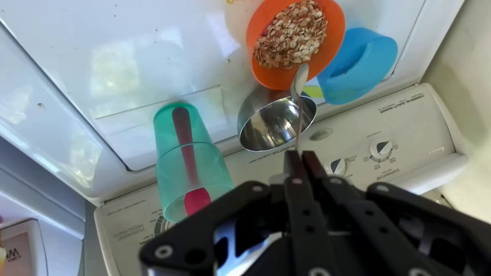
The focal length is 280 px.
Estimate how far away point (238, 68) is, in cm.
37.2
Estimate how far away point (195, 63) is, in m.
0.342
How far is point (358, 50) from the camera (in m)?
0.426
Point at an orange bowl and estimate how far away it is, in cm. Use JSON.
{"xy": [275, 78], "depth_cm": 36.5}
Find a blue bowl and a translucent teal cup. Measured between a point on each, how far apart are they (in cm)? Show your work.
Blue bowl: pixel (358, 68), depth ≈ 45.1 cm
Translucent teal cup: pixel (193, 176), depth ≈ 30.7 cm
Gap across the image ≈ 28.3 cm
Depth gap = 45.1 − 30.7 = 14.4 cm
Straight-line distance = √(gap across the image² + depth gap²) = √(28.3² + 14.4²) = 31.8 cm
